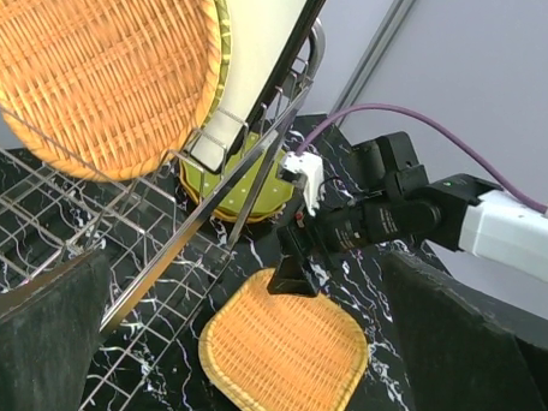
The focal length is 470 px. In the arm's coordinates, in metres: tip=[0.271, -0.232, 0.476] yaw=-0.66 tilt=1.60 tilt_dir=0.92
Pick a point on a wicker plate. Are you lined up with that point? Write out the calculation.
Wicker plate: pixel (105, 22)
Going straight down, the gripper lands: below the image
Gap right in the image ≈ -0.088 m
Gap up in the image ≈ 0.221 m
Image right, in the arm's axes = (cos(yaw), sin(yaw)) = (cos(-0.66), sin(-0.66)) = (0.790, -0.613)
Image up, in the arm's axes = (-sin(yaw), cos(yaw)) = (0.613, 0.790)
Move = gap right * image right + gap up * image up = -0.088 * (0.790, -0.613) + 0.221 * (0.613, 0.790) = (0.066, 0.229) m
Target = tip + move = (0.271, -0.232) + (0.066, 0.229) = (0.337, -0.003) m
Distance to move = sqrt(0.066^2 + 0.229^2) = 0.238 m
Lined up (within 0.02 m)? 0.238 >= 0.02, so no
